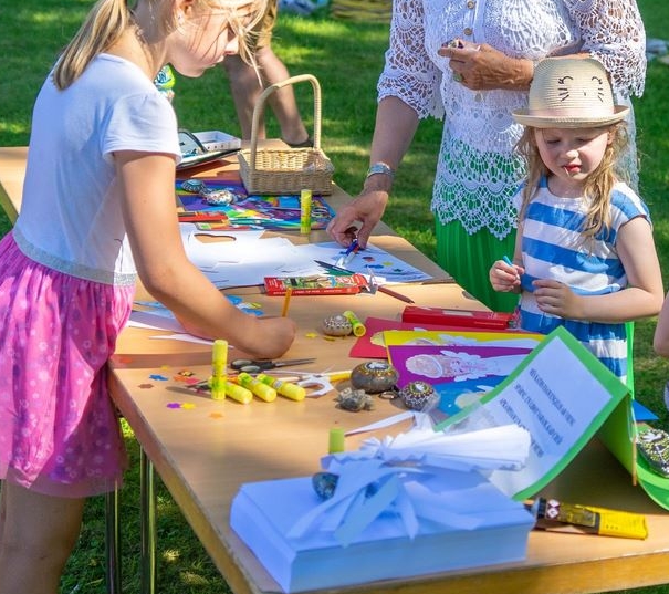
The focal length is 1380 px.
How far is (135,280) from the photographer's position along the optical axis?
2590 millimetres

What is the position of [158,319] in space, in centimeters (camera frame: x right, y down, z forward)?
(-35, 4, 276)

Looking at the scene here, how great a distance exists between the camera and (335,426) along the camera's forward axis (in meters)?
2.31

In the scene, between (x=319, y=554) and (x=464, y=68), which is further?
(x=464, y=68)

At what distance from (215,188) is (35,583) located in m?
1.52

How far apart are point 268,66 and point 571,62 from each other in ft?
10.8

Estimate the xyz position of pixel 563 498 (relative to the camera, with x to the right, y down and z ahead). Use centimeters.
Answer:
(34, 30, 211)

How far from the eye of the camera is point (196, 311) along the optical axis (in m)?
2.44

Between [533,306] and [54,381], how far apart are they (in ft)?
3.43

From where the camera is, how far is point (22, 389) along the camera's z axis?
2.49m

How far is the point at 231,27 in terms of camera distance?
248 centimetres

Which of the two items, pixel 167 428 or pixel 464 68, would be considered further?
pixel 464 68

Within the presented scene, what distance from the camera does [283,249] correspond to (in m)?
3.28

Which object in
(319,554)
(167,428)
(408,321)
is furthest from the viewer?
(408,321)

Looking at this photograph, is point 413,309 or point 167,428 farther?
point 413,309

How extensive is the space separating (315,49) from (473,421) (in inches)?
295

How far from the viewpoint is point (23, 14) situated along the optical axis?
32.9 ft

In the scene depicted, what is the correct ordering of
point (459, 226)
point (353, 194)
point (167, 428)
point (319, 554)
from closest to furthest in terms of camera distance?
1. point (319, 554)
2. point (167, 428)
3. point (459, 226)
4. point (353, 194)

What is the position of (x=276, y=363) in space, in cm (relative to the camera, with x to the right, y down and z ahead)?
(-11, 12, 258)

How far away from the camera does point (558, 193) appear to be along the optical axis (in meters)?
2.91

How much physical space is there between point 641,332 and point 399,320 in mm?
2722

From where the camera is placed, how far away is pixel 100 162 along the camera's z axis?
2406mm

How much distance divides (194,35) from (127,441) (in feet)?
7.22
